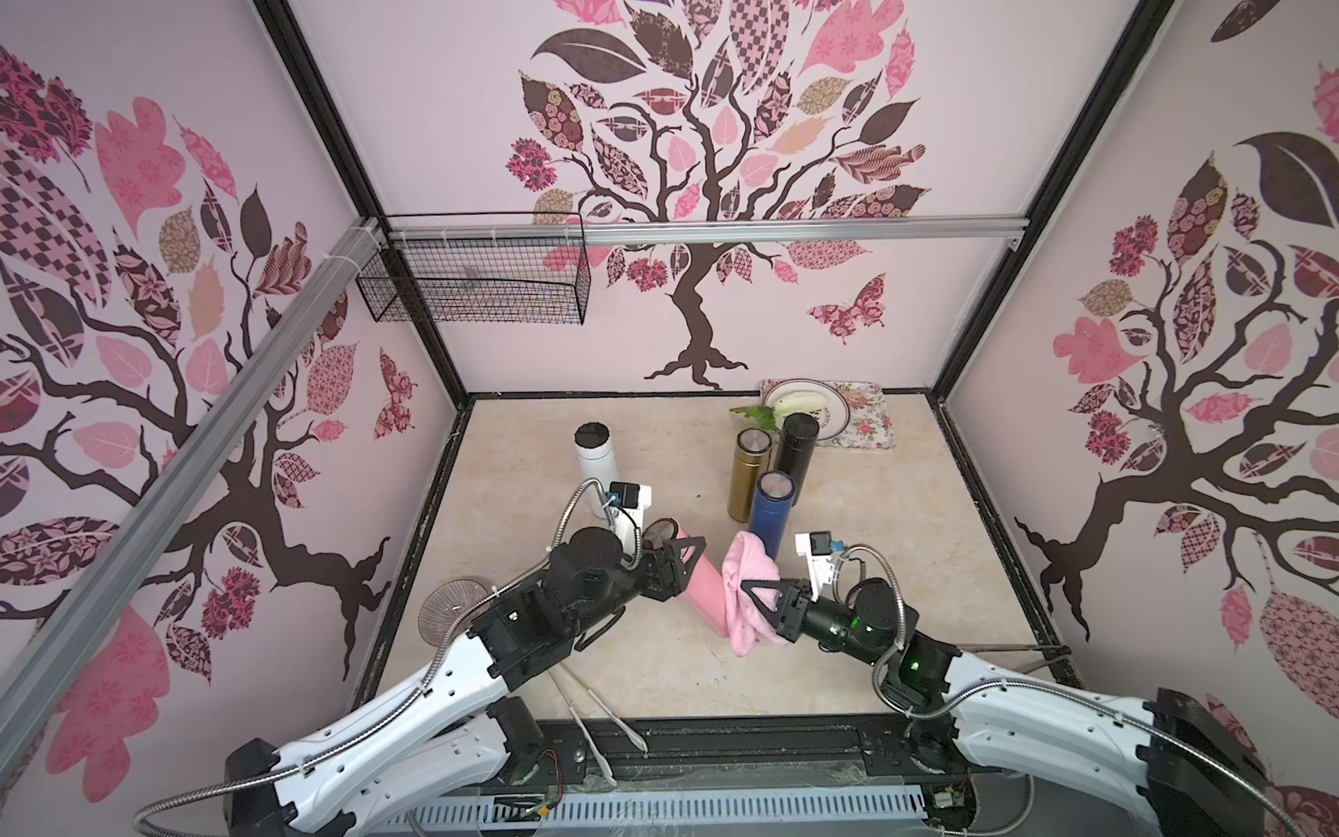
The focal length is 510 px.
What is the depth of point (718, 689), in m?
0.81
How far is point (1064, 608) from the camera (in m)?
0.90
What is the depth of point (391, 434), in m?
0.99
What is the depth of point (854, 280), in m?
1.06
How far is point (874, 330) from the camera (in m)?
1.17
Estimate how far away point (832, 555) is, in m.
0.69
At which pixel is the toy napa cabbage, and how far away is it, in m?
(787, 403), 1.155 m
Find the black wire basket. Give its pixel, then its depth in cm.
(401, 280), 98.0 cm
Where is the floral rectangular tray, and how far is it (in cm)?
(870, 426), 117.5 cm
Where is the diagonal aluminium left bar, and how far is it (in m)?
(180, 490), 0.533 m
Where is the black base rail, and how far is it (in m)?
(662, 754), 0.763 m
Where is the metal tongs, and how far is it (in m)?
(628, 730), 0.752 m
